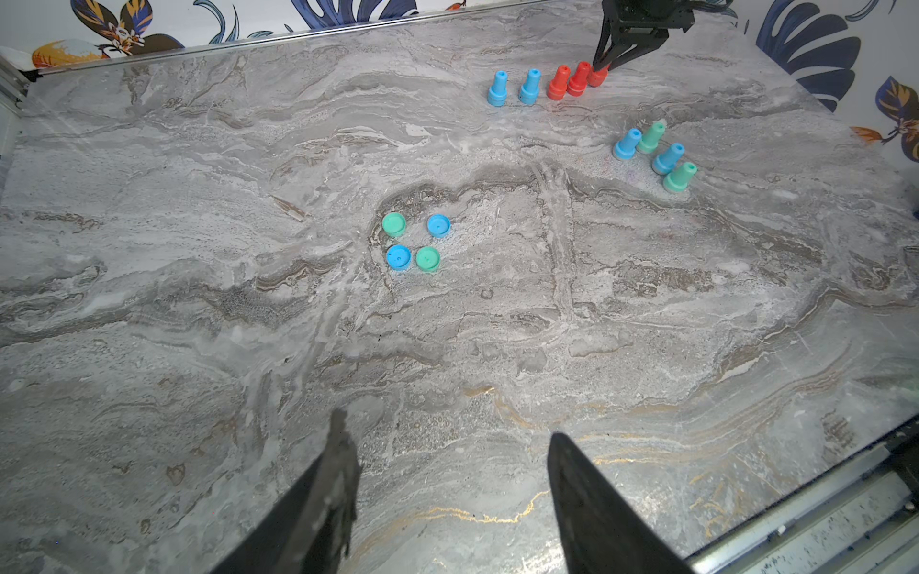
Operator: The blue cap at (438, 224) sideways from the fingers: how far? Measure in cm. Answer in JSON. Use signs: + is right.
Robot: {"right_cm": -1.6}
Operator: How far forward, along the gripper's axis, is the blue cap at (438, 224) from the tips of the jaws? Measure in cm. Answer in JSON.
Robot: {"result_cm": 28.9}
